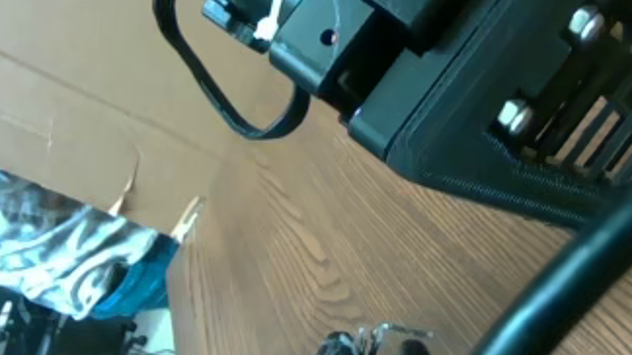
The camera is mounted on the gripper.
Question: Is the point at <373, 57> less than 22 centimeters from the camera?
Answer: yes

